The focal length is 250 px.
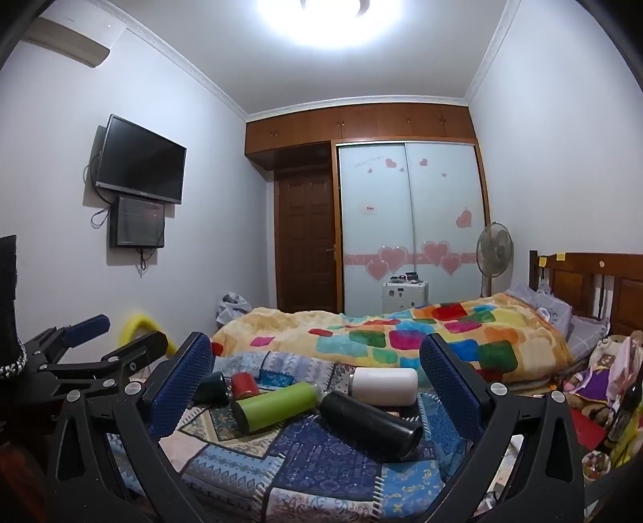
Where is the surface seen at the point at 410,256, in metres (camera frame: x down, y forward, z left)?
(-0.099, 2.245, -0.916)

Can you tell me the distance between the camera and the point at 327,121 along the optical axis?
2.346 m

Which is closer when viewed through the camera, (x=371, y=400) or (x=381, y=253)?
(x=371, y=400)

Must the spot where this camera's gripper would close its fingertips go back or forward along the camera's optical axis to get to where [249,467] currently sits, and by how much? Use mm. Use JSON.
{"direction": "forward", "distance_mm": 149}

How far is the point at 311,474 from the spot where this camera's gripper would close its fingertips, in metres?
0.300

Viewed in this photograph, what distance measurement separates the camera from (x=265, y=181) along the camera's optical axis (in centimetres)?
318.8

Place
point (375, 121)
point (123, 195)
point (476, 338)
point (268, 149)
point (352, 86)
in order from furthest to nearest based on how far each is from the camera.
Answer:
point (268, 149) > point (375, 121) > point (352, 86) > point (123, 195) > point (476, 338)

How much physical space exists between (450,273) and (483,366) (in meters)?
1.646

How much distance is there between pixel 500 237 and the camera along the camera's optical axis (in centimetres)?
153.8

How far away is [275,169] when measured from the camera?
3171 millimetres

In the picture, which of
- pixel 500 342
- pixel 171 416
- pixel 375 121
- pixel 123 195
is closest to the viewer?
pixel 171 416

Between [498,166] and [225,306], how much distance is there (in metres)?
2.741

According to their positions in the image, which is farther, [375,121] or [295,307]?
[295,307]

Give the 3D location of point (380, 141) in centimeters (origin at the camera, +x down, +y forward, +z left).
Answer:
(-126.7, 222.7, -67.3)

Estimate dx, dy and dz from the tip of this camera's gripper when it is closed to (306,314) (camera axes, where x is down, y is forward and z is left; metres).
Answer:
(0.214, 1.159, 0.040)

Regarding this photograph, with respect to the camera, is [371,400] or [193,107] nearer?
[371,400]

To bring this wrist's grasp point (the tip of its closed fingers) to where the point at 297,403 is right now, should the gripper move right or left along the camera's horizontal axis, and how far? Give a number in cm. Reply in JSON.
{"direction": "left", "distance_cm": 3.4}

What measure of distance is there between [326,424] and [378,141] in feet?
8.169

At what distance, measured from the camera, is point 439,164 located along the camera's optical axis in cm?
210.8

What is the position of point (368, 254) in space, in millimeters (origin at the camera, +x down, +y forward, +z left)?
(-119, 2360, -521)

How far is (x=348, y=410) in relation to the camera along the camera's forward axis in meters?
0.376

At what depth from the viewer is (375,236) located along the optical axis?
91.83 inches

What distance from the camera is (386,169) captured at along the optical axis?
7.441ft

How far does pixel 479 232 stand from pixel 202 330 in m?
2.689

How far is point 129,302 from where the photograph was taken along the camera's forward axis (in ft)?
3.851

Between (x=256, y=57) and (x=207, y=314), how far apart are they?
2.238m

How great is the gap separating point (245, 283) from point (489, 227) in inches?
95.25
